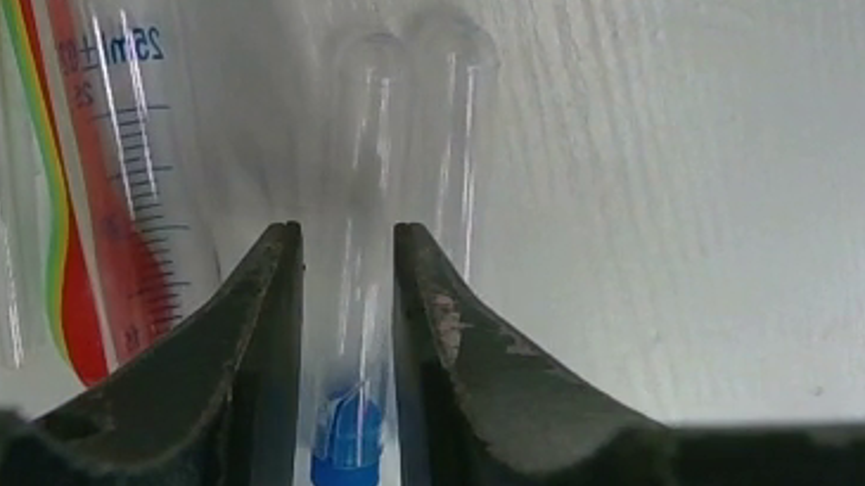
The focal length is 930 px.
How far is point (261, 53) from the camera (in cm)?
14.5
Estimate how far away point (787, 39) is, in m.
0.15
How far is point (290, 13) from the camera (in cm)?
14.4
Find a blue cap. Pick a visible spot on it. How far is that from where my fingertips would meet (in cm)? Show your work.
Where the fingertips would meet: pixel (343, 243), depth ~ 14.9 cm
Blue cap: pixel (347, 446), depth ~ 16.9 cm
Forward = object depth - fingertip depth = 16.9 - 14.9 = 2.0 cm
Right of the fingertips ~ 0.0 cm
Down from the fingertips ~ 4.0 cm
Distance = sqrt(forward**2 + right**2 + down**2) = sqrt(2.0**2 + 0.0**2 + 4.0**2) = 4.5 cm
